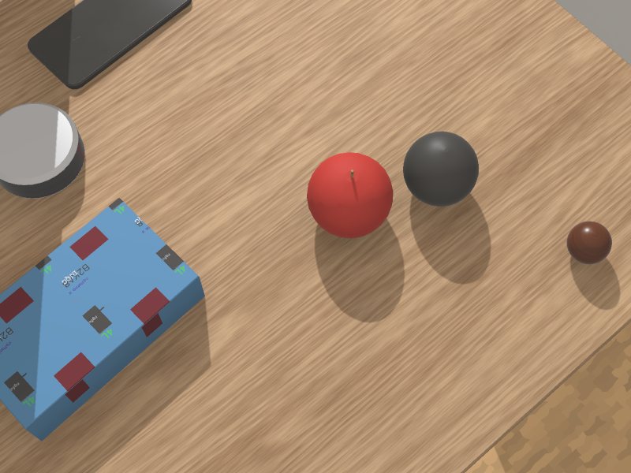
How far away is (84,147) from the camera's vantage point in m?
0.817

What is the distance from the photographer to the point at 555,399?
1.525 metres

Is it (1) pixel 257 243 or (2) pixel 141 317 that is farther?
(1) pixel 257 243

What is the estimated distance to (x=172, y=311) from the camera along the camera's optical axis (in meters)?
0.733

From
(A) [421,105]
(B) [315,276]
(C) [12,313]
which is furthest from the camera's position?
(A) [421,105]

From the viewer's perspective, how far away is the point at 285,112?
0.844 metres

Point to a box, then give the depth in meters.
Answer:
(87,315), 0.707 meters

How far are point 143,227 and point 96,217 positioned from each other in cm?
4.1

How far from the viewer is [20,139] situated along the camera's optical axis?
2.586ft

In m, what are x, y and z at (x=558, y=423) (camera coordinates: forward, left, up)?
(1.508, -0.416, -0.320)

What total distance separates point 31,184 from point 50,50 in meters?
0.161

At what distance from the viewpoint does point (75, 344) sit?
69.8 centimetres

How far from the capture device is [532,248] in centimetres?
78.9

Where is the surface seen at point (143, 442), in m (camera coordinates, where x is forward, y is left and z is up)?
(0.714, 0.139, -0.167)

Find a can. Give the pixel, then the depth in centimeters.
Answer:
(39, 150), 78.4 centimeters

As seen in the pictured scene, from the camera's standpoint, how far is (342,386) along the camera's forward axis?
73.5 cm

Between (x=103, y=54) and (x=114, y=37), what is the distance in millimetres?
23

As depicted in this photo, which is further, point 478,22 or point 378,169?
point 478,22

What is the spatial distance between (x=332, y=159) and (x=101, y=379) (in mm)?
265
